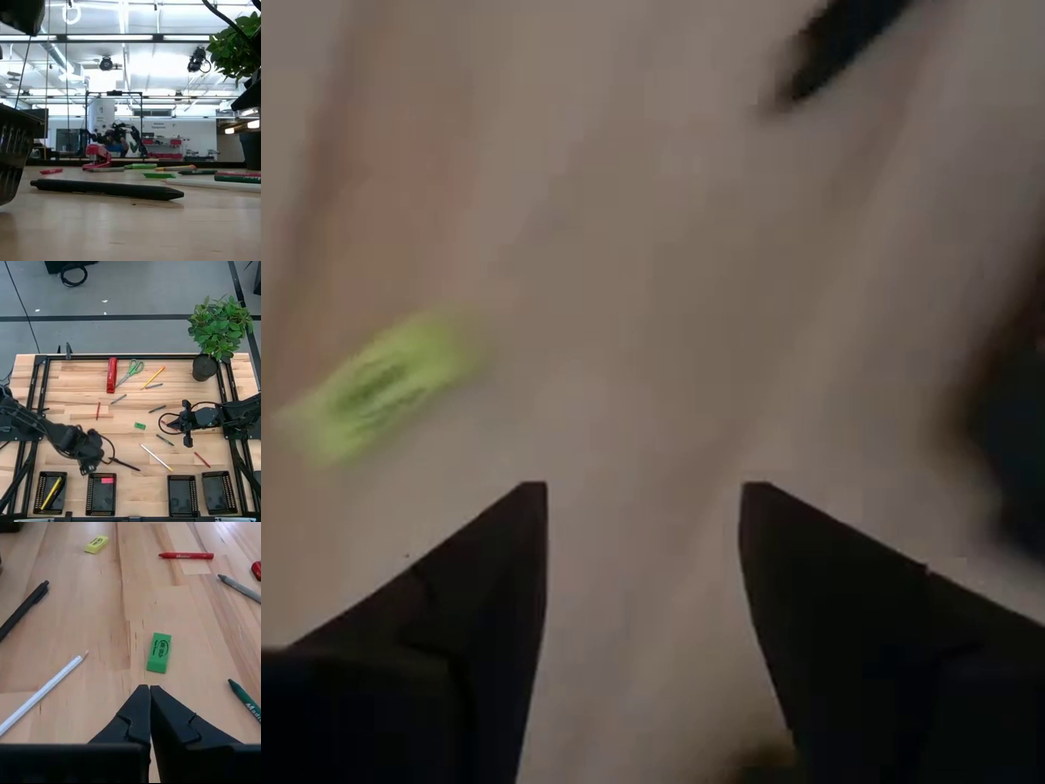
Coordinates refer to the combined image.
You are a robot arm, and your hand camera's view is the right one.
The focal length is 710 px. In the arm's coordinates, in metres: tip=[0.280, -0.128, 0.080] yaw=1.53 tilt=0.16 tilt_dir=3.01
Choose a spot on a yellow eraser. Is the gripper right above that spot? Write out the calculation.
Yellow eraser: at (377, 391)
Where the gripper would land: (619, 403)
Gap right in the image ≈ -0.067 m
Gap up in the image ≈ 0.005 m
Image right, in the arm's axes = (cos(yaw), sin(yaw)) = (cos(1.53), sin(1.53)) = (0.041, 0.999)
Image up, in the arm's axes = (-sin(yaw), cos(yaw)) = (-0.999, 0.041)
Move = gap right · image right + gap up · image up = -0.067 · (0.041, 0.999) + 0.005 · (-0.999, 0.041) = (-0.008, -0.067) m
Goal = tip + move = (0.280, -0.128) + (-0.008, -0.067) = (0.272, -0.195) m
Length of the move = √((-0.008)² + (-0.067)²) = 0.067 m
Lined up (within 0.02 m)? 0.067 ≥ 0.02, so no
